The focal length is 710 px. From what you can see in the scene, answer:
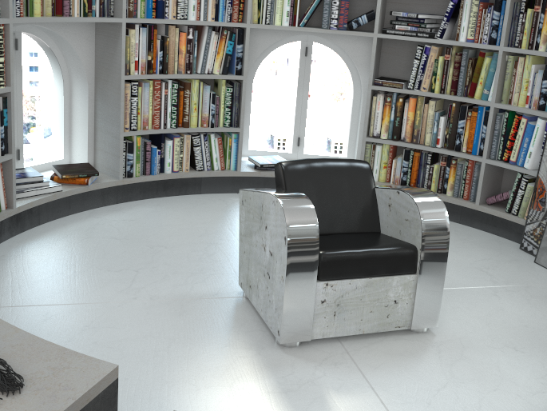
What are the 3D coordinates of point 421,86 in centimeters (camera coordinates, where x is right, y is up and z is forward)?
(108, 86, 513)

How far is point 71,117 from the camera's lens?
16.8 ft

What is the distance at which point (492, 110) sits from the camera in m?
4.81

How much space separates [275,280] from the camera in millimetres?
3196

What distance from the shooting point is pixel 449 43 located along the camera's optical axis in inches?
193

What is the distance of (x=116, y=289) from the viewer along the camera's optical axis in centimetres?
366

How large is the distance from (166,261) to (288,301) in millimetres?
1161

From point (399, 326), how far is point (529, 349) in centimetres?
62

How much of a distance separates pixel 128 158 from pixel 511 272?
8.68 feet

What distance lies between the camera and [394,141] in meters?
5.25

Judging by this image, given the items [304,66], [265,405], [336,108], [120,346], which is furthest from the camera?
[336,108]

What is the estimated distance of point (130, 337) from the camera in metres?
3.20

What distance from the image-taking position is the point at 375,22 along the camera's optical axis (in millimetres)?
5064

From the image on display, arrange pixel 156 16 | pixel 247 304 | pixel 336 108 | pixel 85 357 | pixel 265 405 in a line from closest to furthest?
1. pixel 85 357
2. pixel 265 405
3. pixel 247 304
4. pixel 156 16
5. pixel 336 108

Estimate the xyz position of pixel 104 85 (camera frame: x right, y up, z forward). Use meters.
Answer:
(-1.18, 0.84, 4.90)

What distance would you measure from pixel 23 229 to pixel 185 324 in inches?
60.4

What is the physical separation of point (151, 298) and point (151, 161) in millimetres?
1726

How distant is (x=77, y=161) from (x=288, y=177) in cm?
223

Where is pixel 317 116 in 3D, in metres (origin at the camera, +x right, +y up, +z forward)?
(1.97, 3.99, 31.53)

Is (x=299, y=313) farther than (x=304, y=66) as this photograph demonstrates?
No

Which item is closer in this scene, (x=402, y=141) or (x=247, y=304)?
(x=247, y=304)

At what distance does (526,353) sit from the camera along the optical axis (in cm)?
334

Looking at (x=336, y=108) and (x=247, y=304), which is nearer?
(x=247, y=304)
